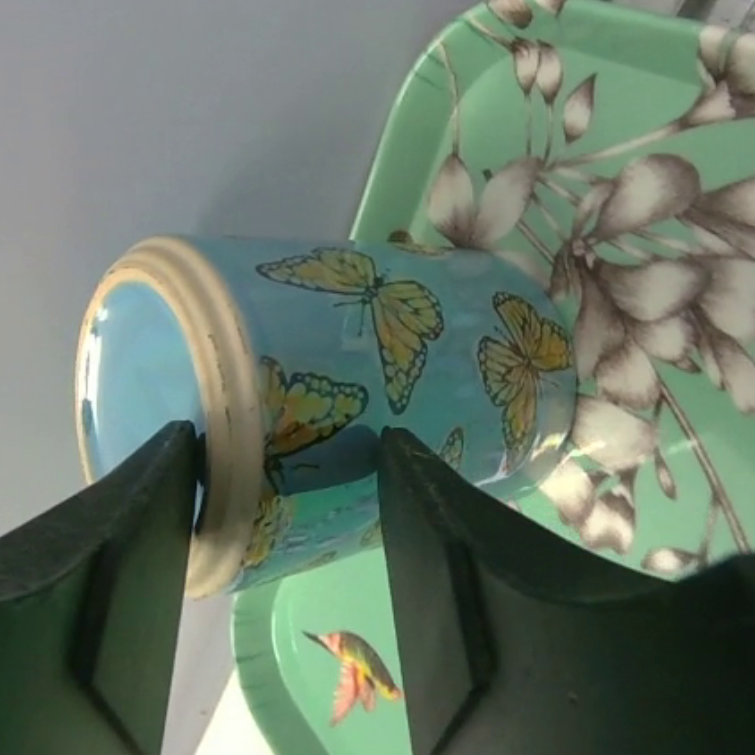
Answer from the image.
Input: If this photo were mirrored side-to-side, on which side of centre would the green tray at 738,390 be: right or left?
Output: Left
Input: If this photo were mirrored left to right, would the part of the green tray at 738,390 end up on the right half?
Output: No
